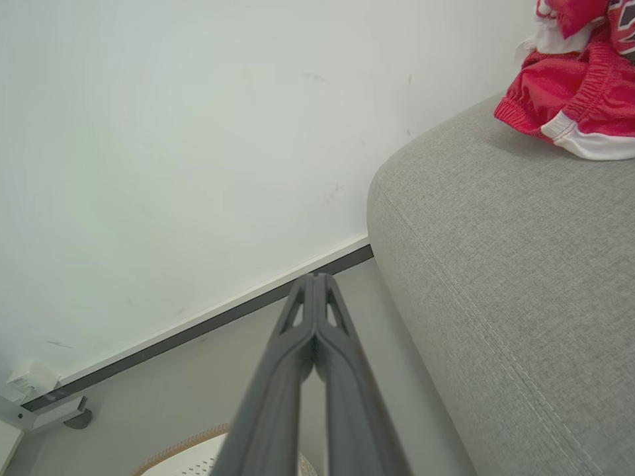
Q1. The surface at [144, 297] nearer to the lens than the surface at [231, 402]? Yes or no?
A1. No

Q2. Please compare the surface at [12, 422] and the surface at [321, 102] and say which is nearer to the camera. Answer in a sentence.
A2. The surface at [321, 102] is closer.

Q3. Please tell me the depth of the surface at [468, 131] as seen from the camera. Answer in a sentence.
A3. Its depth is about 36.5 centimetres.

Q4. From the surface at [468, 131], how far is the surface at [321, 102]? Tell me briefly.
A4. Roughly 33.5 centimetres in a straight line.

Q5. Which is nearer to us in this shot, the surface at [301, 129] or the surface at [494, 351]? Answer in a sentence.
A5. The surface at [494, 351] is the nearer one.

